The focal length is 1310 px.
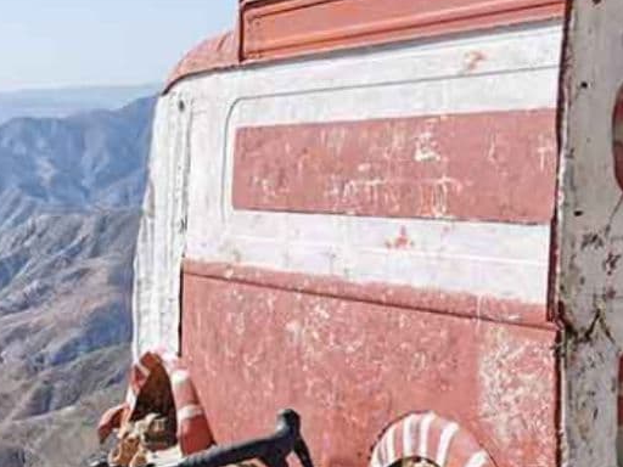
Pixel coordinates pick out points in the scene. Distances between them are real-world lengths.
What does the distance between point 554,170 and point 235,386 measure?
2556 millimetres

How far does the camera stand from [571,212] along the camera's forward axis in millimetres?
3993

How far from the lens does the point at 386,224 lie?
16.1 feet

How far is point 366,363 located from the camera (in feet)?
16.5

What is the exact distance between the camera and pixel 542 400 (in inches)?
162

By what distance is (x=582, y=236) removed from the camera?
4015 mm

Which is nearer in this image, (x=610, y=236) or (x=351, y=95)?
(x=610, y=236)

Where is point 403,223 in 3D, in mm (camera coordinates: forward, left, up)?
(4801, -320, 35)

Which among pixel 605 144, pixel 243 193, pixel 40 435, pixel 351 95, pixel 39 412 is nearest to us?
pixel 605 144

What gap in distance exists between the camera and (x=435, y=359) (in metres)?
4.62

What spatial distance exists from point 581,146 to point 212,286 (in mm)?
2785

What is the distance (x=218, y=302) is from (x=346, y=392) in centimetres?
137

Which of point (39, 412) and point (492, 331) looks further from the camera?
point (39, 412)

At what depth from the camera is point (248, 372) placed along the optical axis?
237 inches

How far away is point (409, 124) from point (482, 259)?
0.66 m

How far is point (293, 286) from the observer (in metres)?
5.58

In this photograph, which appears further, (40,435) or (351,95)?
(40,435)

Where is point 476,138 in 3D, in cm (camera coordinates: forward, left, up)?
(445, -53, 31)

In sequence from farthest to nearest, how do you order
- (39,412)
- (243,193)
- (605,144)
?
(39,412), (243,193), (605,144)

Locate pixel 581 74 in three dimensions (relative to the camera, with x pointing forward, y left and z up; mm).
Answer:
(3990, -765, 456)

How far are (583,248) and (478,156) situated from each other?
0.56 m

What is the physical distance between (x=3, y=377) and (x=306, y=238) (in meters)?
71.7

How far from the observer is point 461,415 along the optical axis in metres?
4.50
